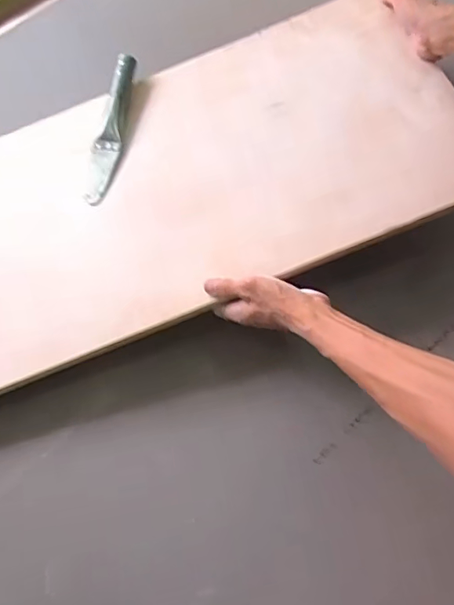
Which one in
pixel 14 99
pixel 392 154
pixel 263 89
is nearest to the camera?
pixel 392 154

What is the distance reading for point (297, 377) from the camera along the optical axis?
0.597 m

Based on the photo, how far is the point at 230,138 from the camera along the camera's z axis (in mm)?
638

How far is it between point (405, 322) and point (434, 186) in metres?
0.174

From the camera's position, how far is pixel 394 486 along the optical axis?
0.550m

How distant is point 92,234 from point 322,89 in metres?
0.351

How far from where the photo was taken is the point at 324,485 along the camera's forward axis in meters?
0.559

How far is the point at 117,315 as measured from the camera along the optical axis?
0.569 meters

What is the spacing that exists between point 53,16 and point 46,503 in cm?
79.4

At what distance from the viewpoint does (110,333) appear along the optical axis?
566 mm

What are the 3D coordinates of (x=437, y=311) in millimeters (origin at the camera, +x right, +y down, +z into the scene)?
(268, 11, 627)

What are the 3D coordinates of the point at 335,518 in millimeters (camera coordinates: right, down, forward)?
(120, 237, 547)

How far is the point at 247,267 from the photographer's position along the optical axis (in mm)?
565

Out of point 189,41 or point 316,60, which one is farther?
point 189,41

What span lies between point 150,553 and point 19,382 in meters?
0.237

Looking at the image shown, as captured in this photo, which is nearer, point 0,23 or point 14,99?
point 0,23

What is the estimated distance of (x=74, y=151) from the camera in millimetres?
653

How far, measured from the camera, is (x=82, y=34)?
3.101ft

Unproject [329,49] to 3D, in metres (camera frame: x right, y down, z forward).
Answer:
(0.138, -0.340, 0.666)

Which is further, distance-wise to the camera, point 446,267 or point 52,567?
point 446,267

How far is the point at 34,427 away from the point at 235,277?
0.300 metres

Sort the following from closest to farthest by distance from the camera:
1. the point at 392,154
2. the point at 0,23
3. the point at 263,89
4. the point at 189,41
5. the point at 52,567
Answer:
1. the point at 52,567
2. the point at 392,154
3. the point at 263,89
4. the point at 0,23
5. the point at 189,41

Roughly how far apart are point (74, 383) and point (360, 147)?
45.7cm
